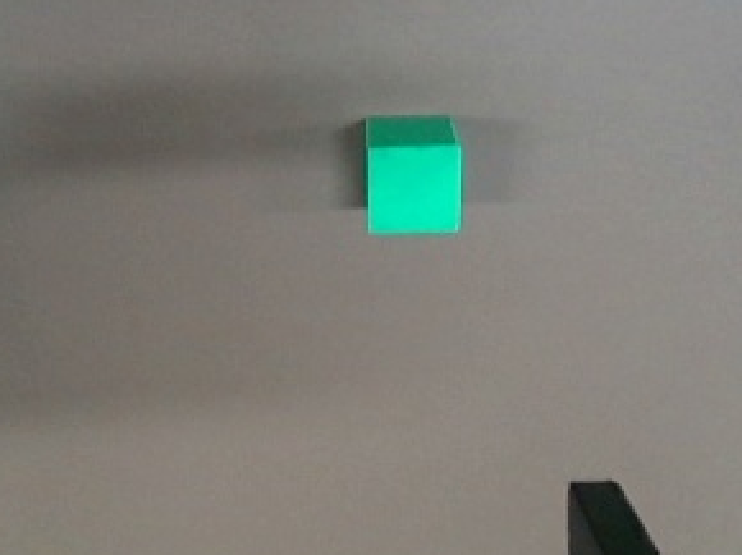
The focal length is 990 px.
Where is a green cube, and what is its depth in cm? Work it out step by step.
Pixel: (415, 152)
Edges: (414, 116), (414, 231)
Size in pixels = 231 - 116 = 115 px
True size: about 4.6 cm
Depth = focal length * true size / size in pixels = 990 * 4.6 / 115 = 39.6 cm
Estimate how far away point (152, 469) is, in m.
0.468
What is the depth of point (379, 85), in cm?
39.7
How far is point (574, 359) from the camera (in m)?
0.445
